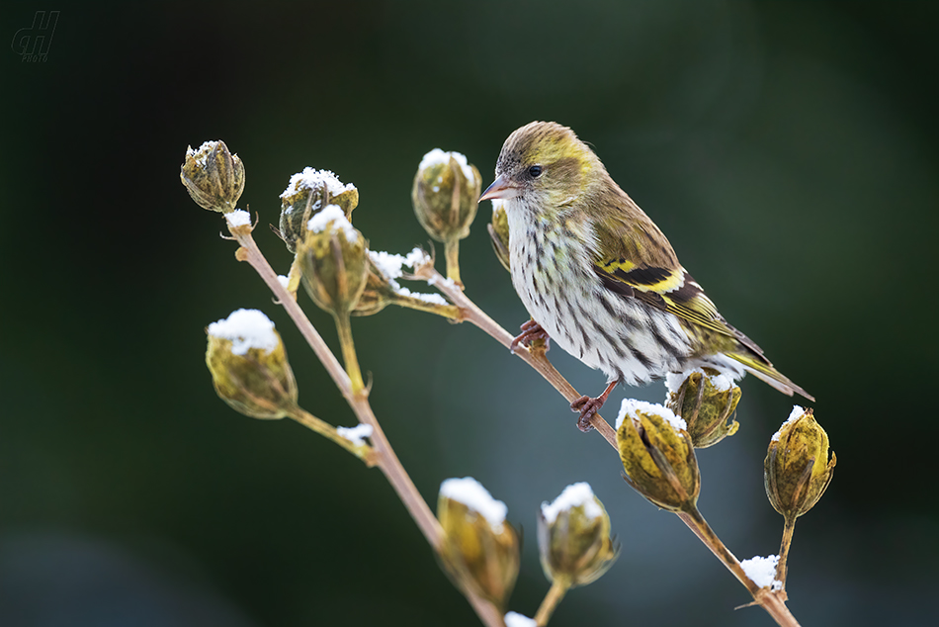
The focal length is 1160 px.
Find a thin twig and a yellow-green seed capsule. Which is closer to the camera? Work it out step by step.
Thin twig: pixel (520, 351), depth ≈ 40.4 cm
Yellow-green seed capsule: pixel (477, 540), depth ≈ 28.0 cm
Depths: 28.0 < 40.4
Closer: yellow-green seed capsule
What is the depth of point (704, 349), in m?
0.571
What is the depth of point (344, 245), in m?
0.315
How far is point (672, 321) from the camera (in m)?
0.573
